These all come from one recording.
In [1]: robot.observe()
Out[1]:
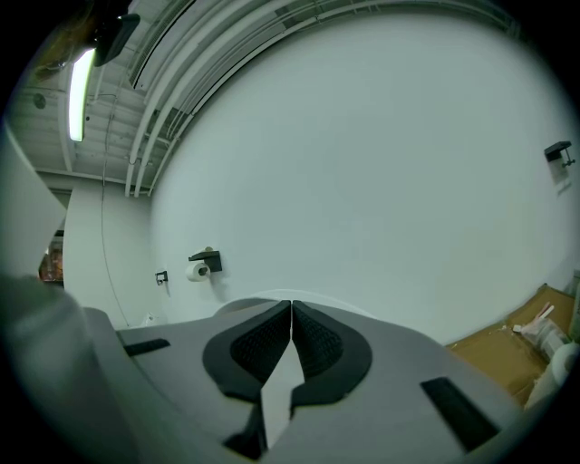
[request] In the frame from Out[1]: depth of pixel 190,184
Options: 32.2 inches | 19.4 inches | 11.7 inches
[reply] 32.2 inches
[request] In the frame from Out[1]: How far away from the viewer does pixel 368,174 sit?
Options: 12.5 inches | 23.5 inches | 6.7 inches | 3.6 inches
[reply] 12.5 inches
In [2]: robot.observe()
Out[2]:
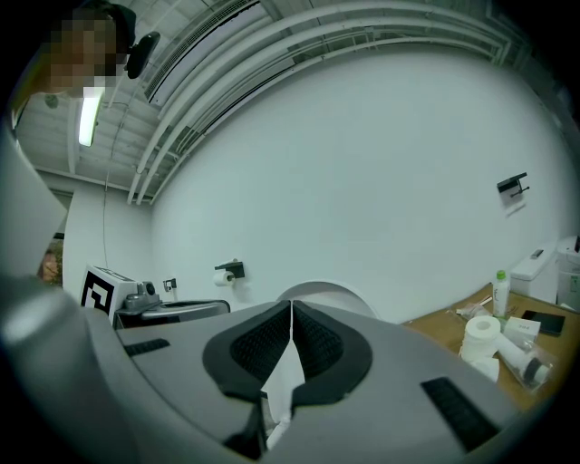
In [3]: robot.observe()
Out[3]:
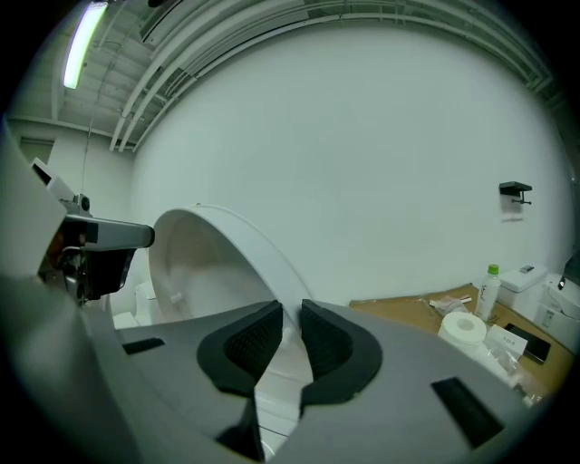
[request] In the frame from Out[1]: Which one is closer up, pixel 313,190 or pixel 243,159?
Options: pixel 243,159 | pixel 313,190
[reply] pixel 313,190
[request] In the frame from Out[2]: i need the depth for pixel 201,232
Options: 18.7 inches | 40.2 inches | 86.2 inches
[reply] 40.2 inches
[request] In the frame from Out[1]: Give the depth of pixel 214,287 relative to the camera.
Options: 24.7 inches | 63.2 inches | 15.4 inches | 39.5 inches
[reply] 24.7 inches
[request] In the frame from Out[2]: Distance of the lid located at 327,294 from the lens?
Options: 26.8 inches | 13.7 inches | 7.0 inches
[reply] 13.7 inches
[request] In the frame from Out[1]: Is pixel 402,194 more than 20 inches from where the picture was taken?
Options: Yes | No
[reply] No
